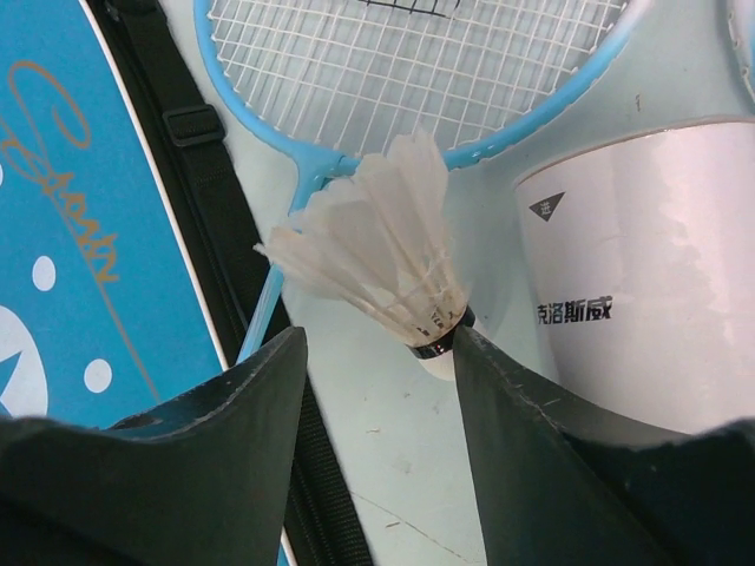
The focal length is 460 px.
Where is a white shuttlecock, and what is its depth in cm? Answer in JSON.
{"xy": [366, 247], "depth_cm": 12.9}
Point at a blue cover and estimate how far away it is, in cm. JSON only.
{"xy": [106, 335], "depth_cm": 21.5}
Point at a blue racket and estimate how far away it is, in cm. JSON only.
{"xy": [326, 79], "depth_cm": 19.2}
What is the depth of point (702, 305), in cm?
10.5
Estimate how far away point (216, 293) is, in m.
0.199
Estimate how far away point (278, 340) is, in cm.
12.9
